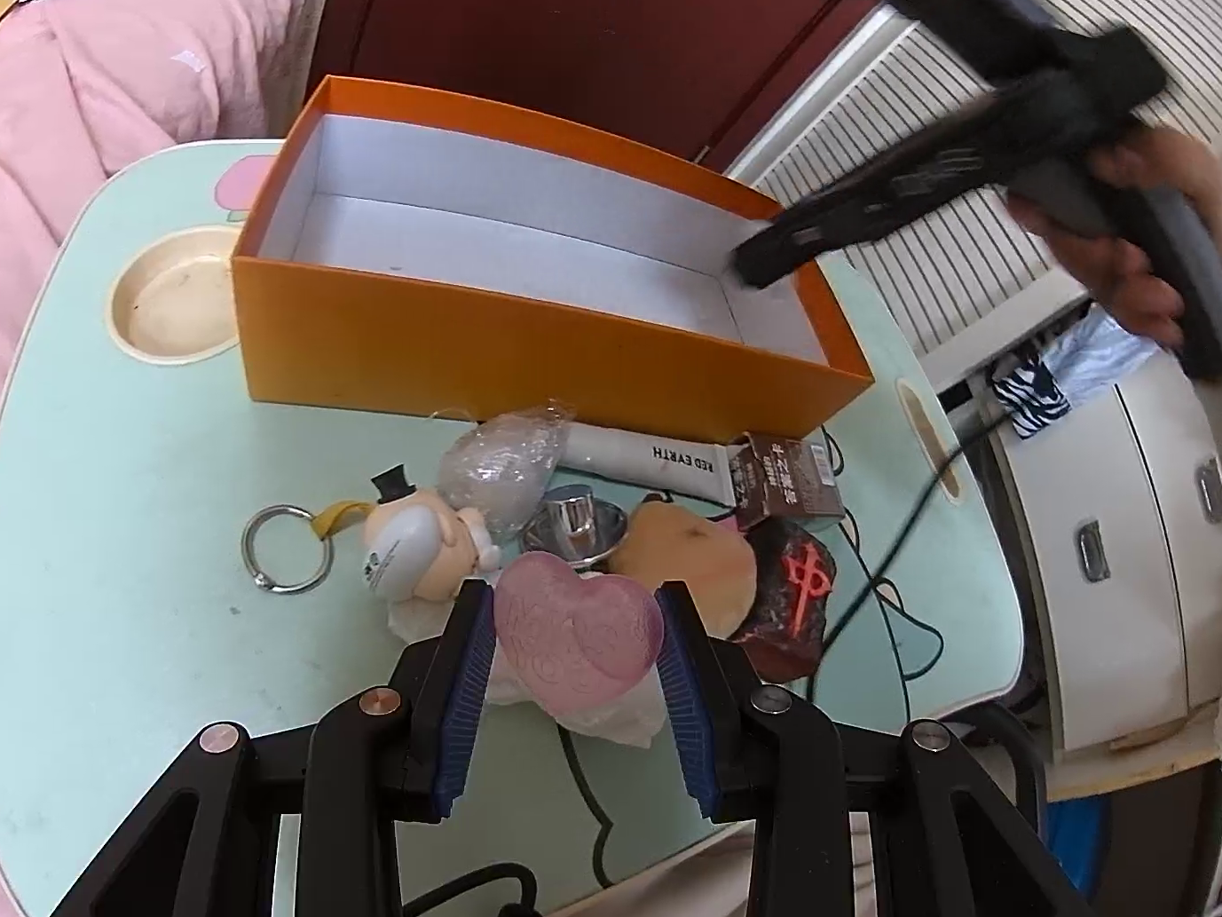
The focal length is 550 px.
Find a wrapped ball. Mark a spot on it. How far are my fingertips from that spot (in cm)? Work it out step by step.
Where the fingertips would meet: pixel (566, 600), depth ~ 13.1 cm
Wrapped ball: pixel (498, 467), depth ~ 16.2 cm
Forward = object depth - fingertip depth = 16.2 - 13.1 = 3.1 cm
Right of the fingertips ~ -2.0 cm
Down from the fingertips ~ -3.2 cm
Distance = sqrt(forward**2 + right**2 + down**2) = sqrt(3.1**2 + (-2.0)**2 + (-3.2)**2) = 4.9 cm
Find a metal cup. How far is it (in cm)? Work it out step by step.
Pixel: (578, 525)
Opposite edges: (540, 508), (609, 551)
Apparent size = sqrt((609 - 540)**2 + (551 - 508)**2) = 81 px
Actual size ~ 2.6 cm
Distance = focal length * actual size / apparent size = 550 * 2.6 / 81 = 17.7 cm
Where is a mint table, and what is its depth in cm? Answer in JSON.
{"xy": [121, 575], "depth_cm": 12.6}
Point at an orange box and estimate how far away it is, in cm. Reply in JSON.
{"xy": [538, 325], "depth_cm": 15.5}
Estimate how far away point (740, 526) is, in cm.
21.6
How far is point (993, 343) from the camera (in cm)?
53.0
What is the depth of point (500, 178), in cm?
23.2
